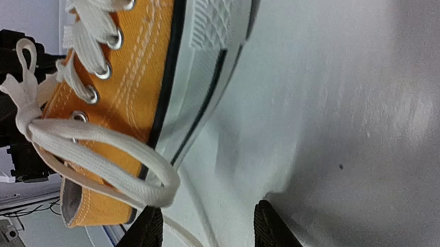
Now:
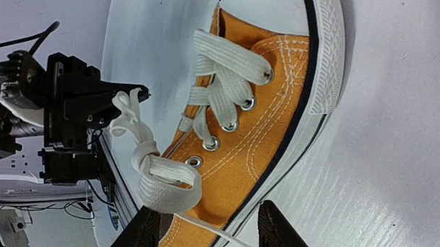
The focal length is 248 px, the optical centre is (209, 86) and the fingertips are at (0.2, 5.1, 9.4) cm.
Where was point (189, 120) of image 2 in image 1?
[61, 68]
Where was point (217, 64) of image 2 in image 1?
out of view
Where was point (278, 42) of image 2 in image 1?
out of view
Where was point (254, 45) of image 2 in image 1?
out of view
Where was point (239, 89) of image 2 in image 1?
[98, 21]
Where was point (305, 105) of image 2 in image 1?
[181, 35]
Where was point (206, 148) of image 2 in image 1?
[86, 101]
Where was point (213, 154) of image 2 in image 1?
[95, 108]
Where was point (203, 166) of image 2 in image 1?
[90, 123]
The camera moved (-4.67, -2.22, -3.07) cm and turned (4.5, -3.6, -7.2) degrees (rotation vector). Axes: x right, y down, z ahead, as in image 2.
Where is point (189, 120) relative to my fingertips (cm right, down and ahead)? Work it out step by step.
Match in image 1: (61, 68)
Lens distortion: too large to triangulate
Depth: about 13.8 cm
Right of the camera = (x - centre x) * depth / focal length = (189 - 209) * 13.8 / 248 = -1.1 cm
Down from the camera = (y - centre y) * depth / focal length = (120 - 86) * 13.8 / 248 = 1.9 cm
Offset = (right, down, depth) - fingertips = (-1.1, 1.9, 13.8) - (0.2, 5.1, 9.4) = (-1.3, -3.2, 4.4) cm
Would closing now pinch that exact spot? no
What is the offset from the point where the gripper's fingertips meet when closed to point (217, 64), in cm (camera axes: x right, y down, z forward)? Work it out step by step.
Match in image 1: out of view, so can't triangulate
Depth: about 12.7 cm
Right of the camera = (x - centre x) * depth / focal length = (217 - 209) * 12.7 / 248 = 0.4 cm
Down from the camera = (y - centre y) * depth / focal length = (64 - 86) * 12.7 / 248 = -1.1 cm
Offset = (right, down, depth) - fingertips = (0.4, -1.1, 12.7) - (0.2, 5.1, 9.4) = (0.2, -6.2, 3.3) cm
Would closing now pinch that exact spot? no
